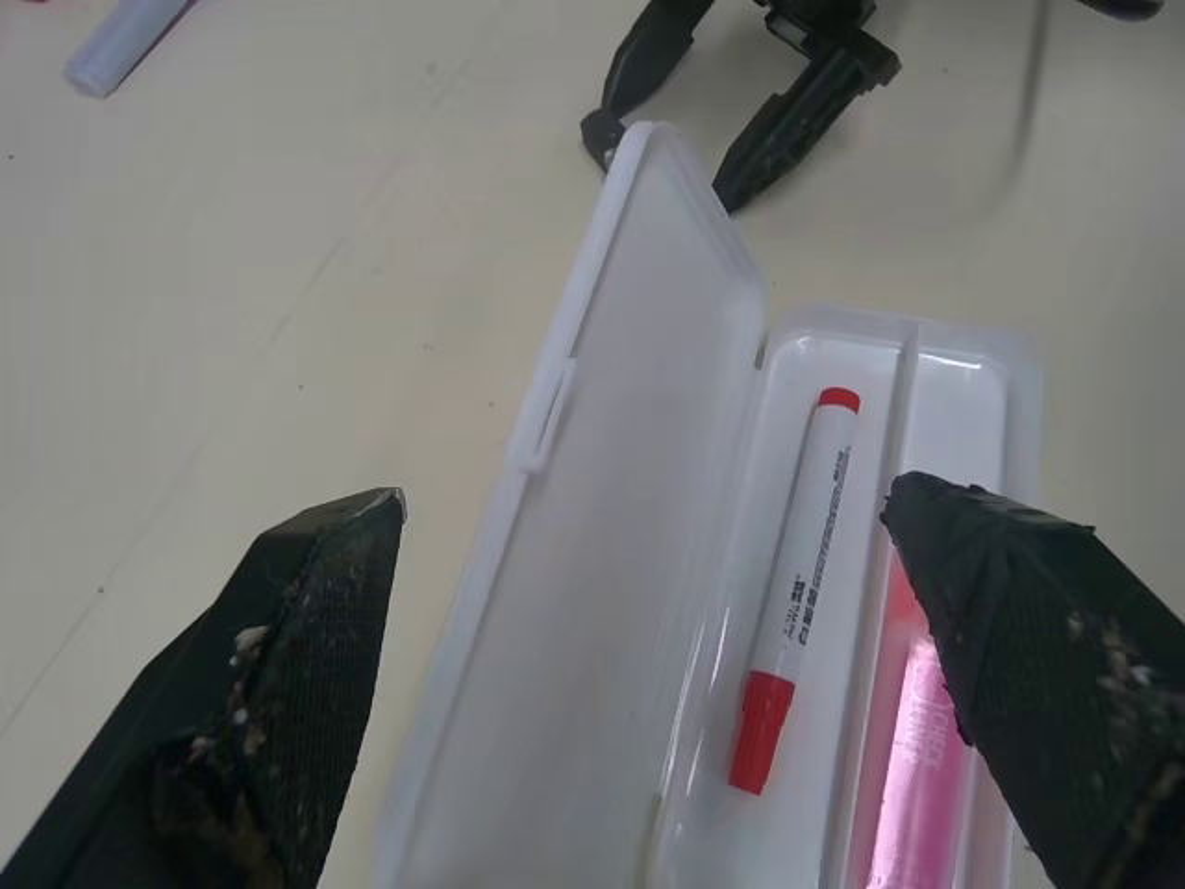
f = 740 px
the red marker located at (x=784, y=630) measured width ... 0.013 m
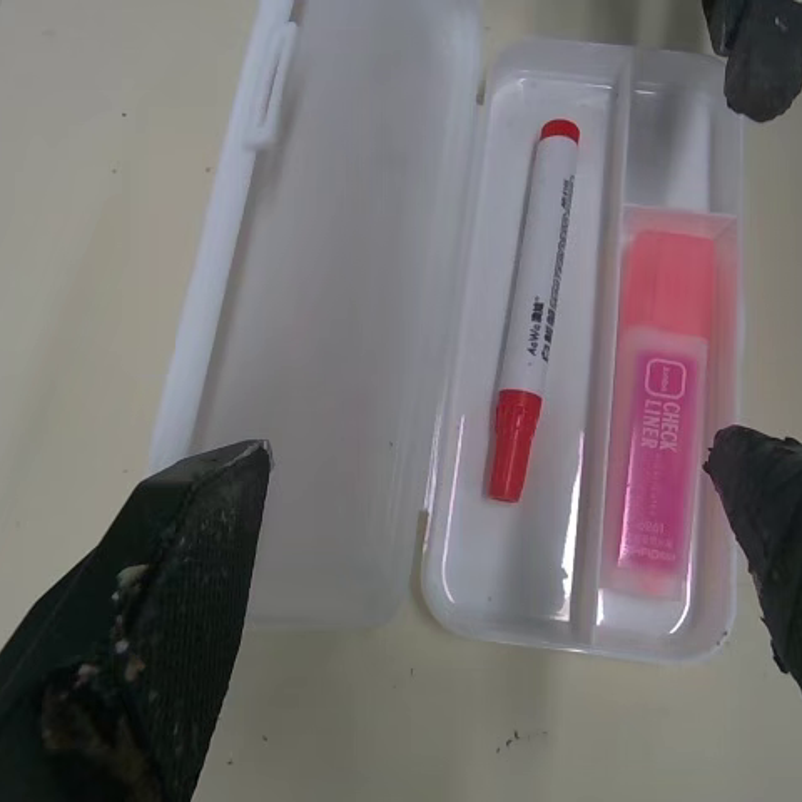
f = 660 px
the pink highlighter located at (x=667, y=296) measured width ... 0.025 m
